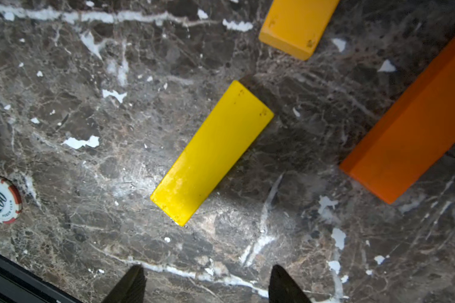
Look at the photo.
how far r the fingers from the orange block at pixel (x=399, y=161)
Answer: Around 11.4 centimetres
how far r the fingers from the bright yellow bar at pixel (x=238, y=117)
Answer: Around 7.7 centimetres
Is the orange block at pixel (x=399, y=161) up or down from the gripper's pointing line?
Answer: Up
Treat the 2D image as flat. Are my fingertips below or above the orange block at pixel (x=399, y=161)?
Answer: Below
